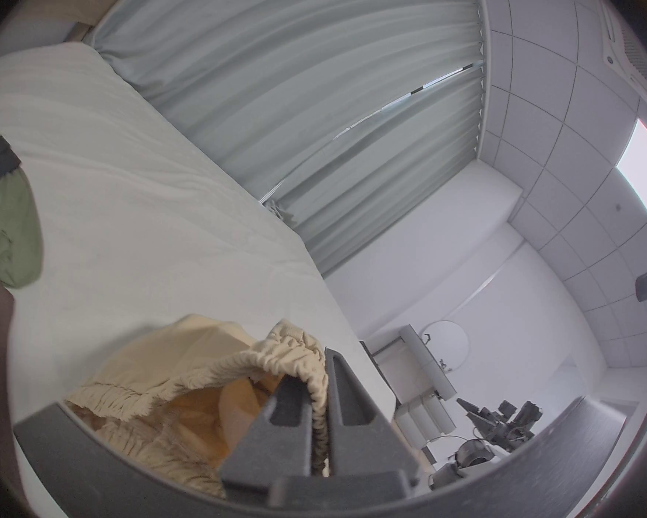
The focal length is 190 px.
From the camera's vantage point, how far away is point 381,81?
3.073 ft

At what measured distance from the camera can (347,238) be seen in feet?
6.585

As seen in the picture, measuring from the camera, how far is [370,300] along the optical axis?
7.120ft

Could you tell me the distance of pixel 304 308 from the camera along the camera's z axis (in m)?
0.742

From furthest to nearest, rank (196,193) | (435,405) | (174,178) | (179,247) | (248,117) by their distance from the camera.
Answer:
1. (435,405)
2. (248,117)
3. (196,193)
4. (174,178)
5. (179,247)

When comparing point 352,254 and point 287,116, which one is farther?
point 352,254

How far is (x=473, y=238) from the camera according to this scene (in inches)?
74.14

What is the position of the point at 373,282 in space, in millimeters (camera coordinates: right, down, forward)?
(586, 270, 2200)

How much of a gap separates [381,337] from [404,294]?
0.732m

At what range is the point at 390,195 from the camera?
5.983 feet

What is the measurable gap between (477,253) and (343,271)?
1.942 m

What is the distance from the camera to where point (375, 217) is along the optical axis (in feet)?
6.441

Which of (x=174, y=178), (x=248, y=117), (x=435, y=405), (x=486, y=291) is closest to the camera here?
(x=174, y=178)

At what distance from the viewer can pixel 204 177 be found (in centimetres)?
67.1

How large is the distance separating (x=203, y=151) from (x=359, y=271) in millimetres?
1941

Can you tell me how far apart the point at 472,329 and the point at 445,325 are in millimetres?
380

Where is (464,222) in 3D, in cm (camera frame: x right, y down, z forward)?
(169.0, -42.0, 195.9)

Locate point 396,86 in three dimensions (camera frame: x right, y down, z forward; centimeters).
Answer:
(52.1, -119.7, 98.9)

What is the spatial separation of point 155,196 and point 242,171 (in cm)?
83.1

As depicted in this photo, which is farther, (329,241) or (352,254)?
(352,254)

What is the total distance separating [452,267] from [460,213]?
666 mm

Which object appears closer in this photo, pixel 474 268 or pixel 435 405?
pixel 435 405

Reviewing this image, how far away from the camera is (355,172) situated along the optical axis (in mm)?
1404
